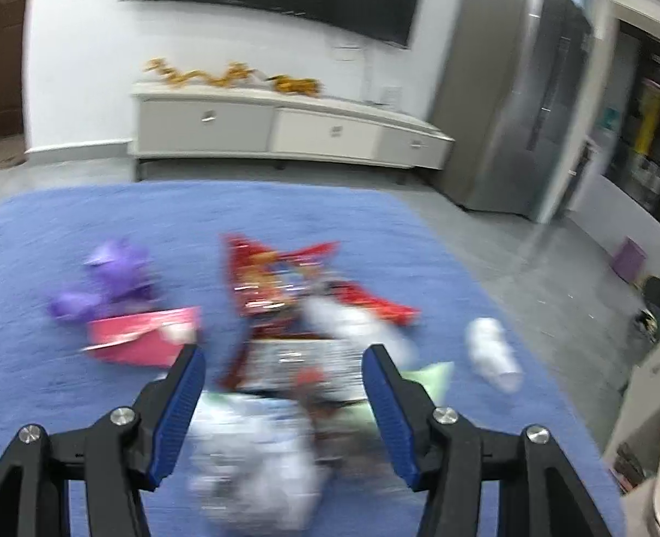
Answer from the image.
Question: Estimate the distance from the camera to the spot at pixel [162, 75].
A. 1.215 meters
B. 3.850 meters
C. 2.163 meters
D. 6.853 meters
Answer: A

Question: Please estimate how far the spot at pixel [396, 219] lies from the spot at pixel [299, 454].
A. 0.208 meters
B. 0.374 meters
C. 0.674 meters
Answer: B

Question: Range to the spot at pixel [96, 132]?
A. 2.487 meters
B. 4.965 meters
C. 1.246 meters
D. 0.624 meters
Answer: C

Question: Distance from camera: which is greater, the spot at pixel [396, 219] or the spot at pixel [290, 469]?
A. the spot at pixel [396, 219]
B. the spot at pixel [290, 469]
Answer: A

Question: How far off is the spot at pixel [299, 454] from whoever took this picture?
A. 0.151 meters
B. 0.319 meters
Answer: A

